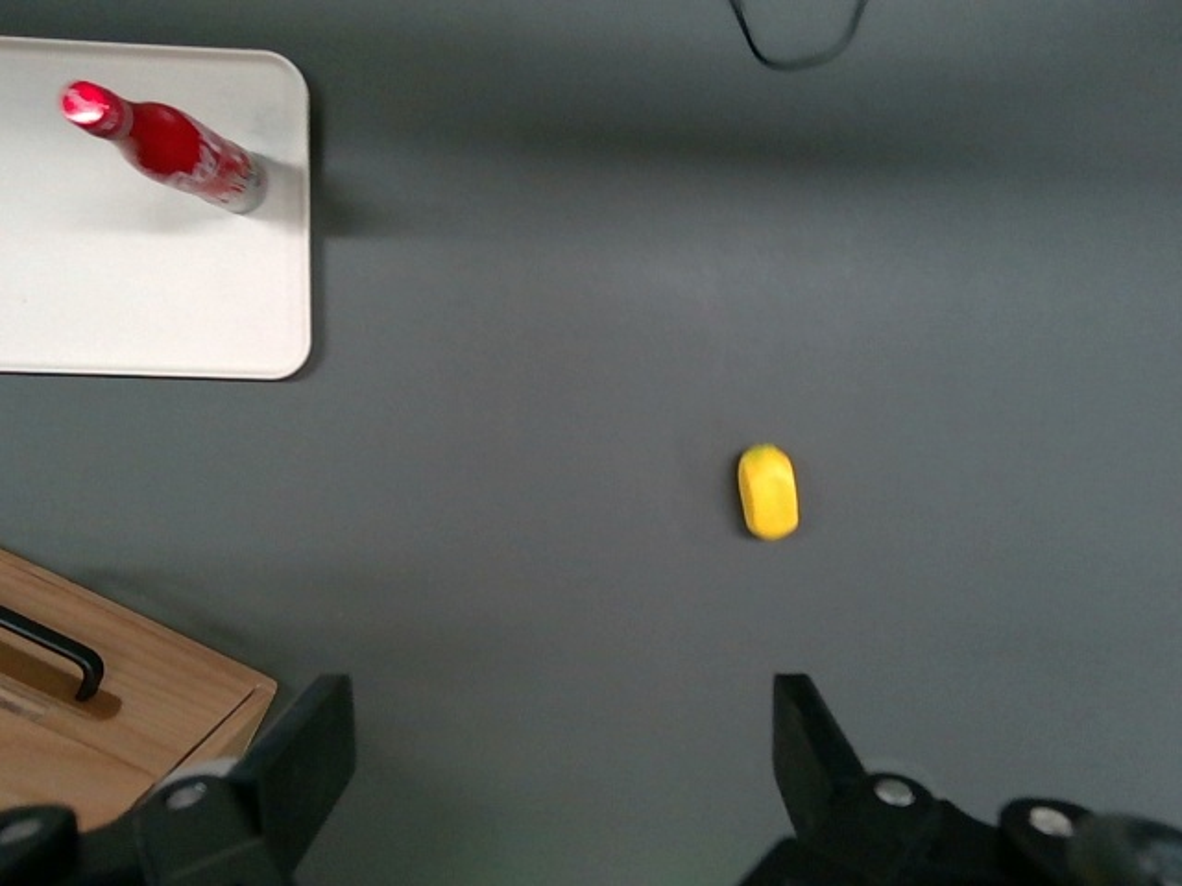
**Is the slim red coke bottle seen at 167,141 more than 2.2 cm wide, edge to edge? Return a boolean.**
true

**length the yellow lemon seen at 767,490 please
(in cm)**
approximately 8.1 cm

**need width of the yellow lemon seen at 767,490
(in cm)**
approximately 4.6 cm

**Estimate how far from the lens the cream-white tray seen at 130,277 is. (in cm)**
approximately 59.7 cm

